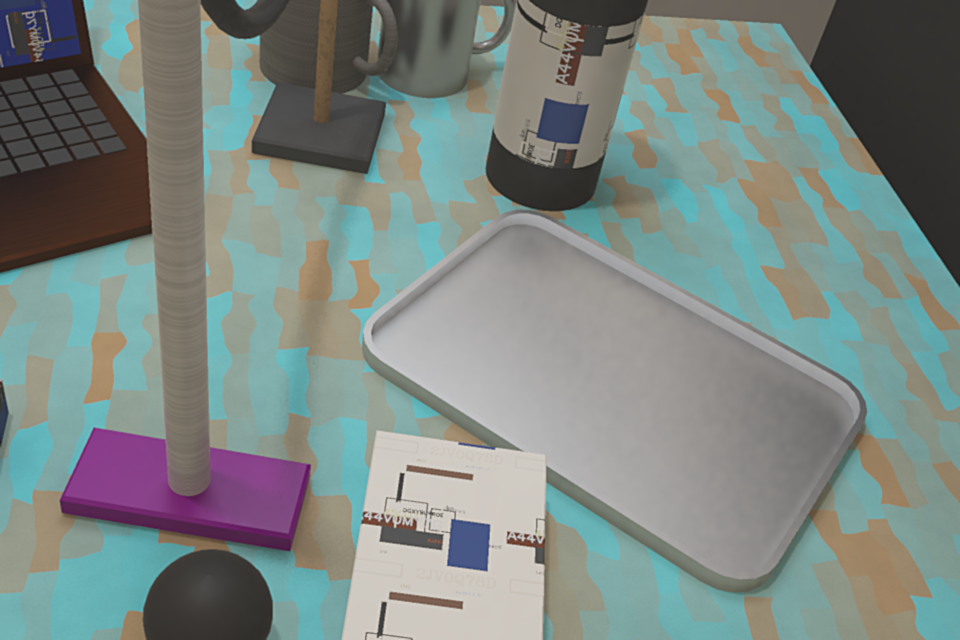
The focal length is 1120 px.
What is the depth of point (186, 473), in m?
0.574
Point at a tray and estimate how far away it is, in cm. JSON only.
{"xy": [623, 392], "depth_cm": 70.8}
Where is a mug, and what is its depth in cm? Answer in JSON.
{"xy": [299, 44], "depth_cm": 87.2}
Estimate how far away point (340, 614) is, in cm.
56.7
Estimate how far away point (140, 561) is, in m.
0.572
